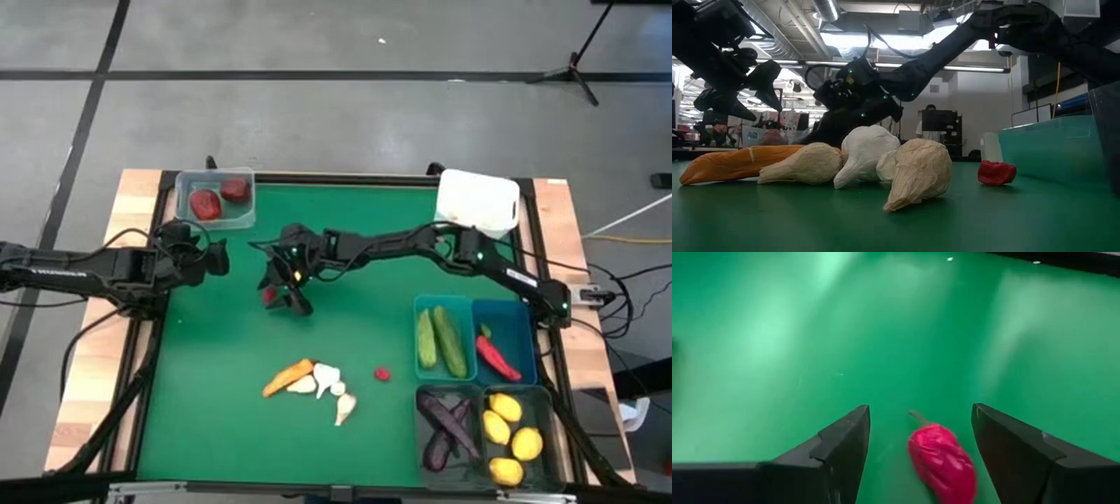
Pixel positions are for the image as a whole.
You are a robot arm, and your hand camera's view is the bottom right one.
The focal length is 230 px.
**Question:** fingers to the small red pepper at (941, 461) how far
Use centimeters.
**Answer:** 2.4

